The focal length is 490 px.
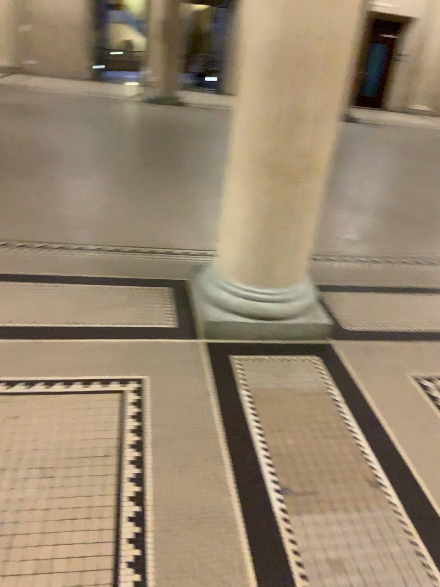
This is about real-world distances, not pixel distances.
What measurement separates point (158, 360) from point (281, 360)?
63cm

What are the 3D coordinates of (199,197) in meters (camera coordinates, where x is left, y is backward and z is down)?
(0.19, -4.77, -0.88)

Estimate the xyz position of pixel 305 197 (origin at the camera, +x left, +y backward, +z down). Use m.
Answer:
(-0.42, -2.41, -0.44)

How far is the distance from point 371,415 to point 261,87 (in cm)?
157

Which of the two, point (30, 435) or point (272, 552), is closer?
point (272, 552)

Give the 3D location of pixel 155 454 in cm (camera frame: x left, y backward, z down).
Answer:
(24, -185, 63)

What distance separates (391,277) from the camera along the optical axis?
143 inches

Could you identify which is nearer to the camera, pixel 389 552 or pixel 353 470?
pixel 389 552

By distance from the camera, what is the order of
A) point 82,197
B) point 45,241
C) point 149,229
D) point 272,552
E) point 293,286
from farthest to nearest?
point 82,197
point 149,229
point 45,241
point 293,286
point 272,552

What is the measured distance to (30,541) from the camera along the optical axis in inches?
58.2

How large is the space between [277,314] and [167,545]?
4.49 ft

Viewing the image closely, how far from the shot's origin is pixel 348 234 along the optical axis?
4.40 meters

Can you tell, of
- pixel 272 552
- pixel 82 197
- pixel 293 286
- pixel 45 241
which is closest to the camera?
pixel 272 552

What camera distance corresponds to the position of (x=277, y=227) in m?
2.46

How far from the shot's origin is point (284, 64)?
84.6 inches

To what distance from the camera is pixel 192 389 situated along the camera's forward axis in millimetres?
2217

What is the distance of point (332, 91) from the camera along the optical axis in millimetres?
2182

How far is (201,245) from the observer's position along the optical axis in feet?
12.1

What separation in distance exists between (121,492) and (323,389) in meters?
1.08

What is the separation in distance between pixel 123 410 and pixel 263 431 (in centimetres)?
59

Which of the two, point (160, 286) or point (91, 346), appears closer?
point (91, 346)

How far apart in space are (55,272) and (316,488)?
2080 millimetres

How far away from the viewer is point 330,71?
2139mm
